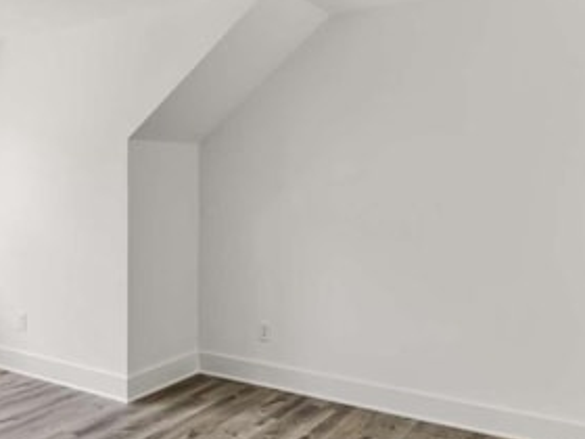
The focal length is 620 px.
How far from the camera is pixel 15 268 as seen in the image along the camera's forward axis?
14.4 feet

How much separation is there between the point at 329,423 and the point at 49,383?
1932mm

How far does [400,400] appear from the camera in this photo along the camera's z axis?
3.82 meters

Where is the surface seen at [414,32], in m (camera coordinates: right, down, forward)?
(0.70, -1.10, 3.68)

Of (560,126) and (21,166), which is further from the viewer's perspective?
(21,166)

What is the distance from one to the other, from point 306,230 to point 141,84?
141 centimetres

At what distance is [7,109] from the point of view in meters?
4.38

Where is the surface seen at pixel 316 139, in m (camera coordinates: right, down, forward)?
(0.14, -0.52, 4.00)

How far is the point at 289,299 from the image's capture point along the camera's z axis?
4159mm

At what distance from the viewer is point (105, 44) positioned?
12.9ft

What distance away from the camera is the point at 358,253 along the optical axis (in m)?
3.92

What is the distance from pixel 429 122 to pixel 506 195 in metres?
0.59

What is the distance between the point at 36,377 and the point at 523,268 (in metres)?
3.23

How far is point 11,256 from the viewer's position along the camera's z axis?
14.5 feet

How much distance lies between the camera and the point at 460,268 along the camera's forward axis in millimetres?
3633

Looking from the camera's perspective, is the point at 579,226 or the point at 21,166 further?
the point at 21,166

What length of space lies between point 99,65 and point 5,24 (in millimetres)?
724

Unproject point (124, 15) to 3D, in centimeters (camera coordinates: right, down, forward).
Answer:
(-109, -131, 385)

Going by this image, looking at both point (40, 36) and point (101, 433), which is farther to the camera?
point (40, 36)

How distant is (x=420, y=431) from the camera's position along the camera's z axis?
3.59m

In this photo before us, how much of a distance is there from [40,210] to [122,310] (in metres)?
1.01
